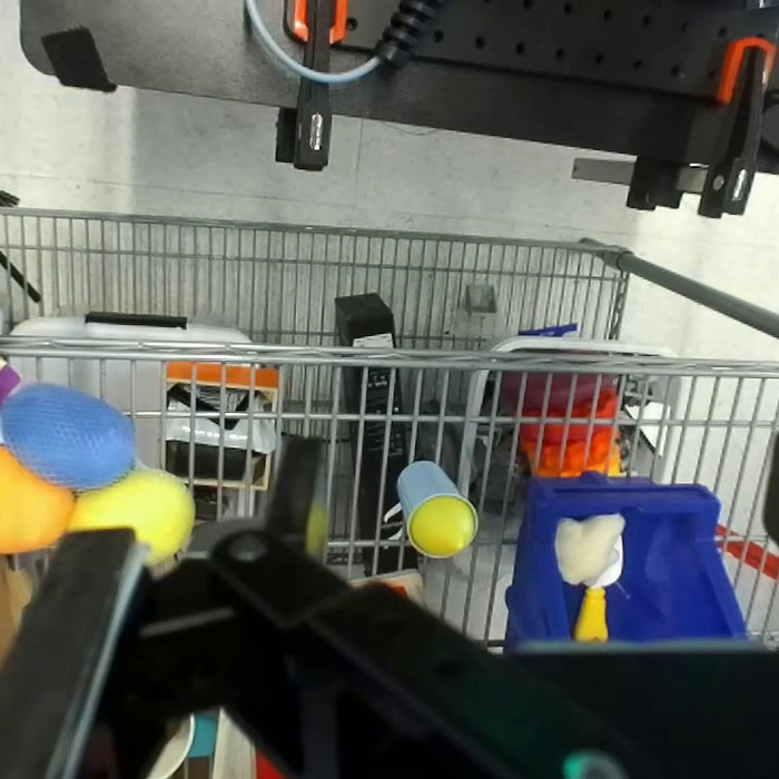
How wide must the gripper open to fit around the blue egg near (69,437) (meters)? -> Around 0.059 meters, I'd say.
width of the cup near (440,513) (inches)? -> That'd be about 1.8 inches.
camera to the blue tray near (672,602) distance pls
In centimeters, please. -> Around 62.4 centimeters.
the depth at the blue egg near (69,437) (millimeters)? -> It's 498 millimeters away.
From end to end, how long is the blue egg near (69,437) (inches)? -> That's around 3.4 inches.
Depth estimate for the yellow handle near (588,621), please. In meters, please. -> Approximately 0.660 meters.
